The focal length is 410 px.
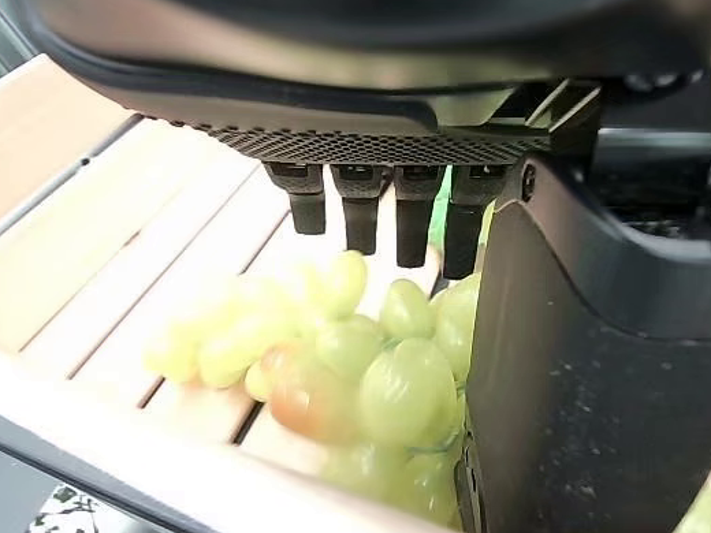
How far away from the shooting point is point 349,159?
3.56 inches

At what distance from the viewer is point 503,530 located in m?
0.076

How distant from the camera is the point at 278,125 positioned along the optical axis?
0.224 ft

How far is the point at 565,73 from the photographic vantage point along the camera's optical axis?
50 millimetres

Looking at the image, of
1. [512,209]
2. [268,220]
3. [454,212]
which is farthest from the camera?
[268,220]

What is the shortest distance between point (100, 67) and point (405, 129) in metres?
0.043

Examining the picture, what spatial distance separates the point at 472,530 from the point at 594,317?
2.81 inches

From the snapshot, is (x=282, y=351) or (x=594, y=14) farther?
(x=282, y=351)

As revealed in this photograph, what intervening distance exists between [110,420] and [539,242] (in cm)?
11.5

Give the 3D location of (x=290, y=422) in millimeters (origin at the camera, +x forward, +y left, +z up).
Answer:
(159, 25, -61)

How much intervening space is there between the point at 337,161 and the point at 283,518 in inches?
2.99

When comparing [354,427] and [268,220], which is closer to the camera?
[354,427]

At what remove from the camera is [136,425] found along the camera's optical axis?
4.33 inches

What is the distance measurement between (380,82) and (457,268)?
0.101 meters

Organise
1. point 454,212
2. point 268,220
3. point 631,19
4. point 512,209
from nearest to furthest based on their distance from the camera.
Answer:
point 631,19 → point 512,209 → point 454,212 → point 268,220

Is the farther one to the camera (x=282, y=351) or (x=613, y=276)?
(x=282, y=351)

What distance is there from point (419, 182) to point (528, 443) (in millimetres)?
83

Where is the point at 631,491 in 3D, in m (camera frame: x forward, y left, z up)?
(0.059, -0.042, -0.034)

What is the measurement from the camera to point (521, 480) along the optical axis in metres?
0.069

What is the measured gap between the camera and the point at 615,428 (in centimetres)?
5.5

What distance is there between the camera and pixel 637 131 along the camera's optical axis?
0.051 metres

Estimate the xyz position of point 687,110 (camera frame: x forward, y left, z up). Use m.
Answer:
(0.051, -0.042, 0.020)

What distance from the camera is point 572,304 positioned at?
5.4cm
